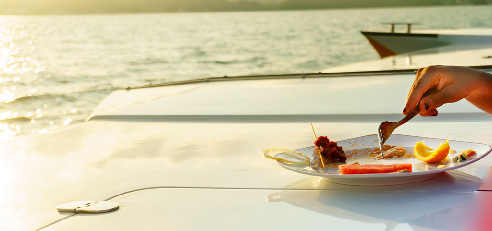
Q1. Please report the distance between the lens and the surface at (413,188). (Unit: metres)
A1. 0.976 metres

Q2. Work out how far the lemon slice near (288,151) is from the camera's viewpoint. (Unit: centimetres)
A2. 103.9 centimetres

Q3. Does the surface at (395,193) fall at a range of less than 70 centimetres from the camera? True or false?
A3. false

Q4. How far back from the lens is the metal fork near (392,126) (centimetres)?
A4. 103.4 centimetres

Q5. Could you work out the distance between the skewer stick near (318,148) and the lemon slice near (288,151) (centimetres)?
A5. 4.1 centimetres

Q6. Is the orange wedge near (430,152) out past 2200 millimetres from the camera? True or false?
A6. false

